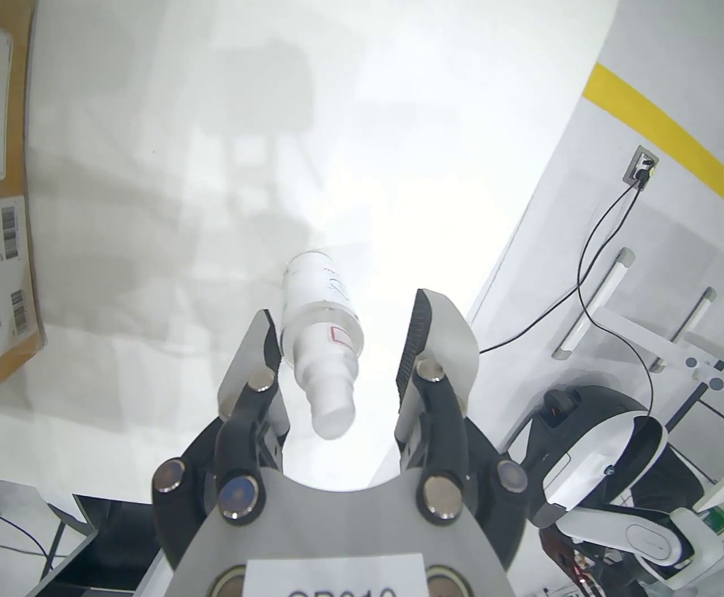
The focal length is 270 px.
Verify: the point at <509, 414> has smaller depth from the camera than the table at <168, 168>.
No.
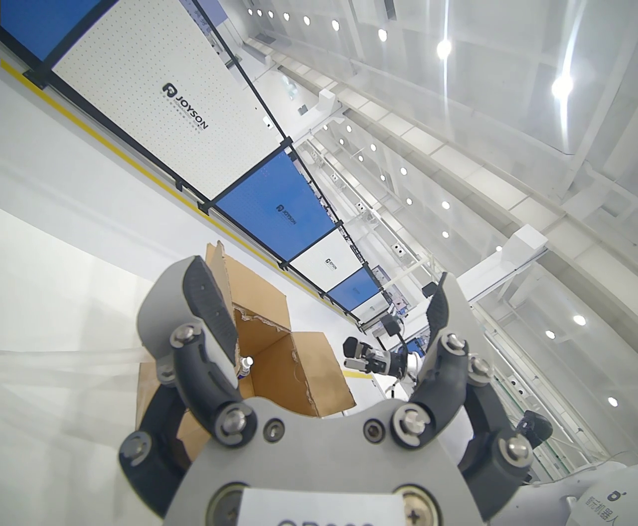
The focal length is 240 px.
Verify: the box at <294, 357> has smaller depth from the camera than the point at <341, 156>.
Yes.
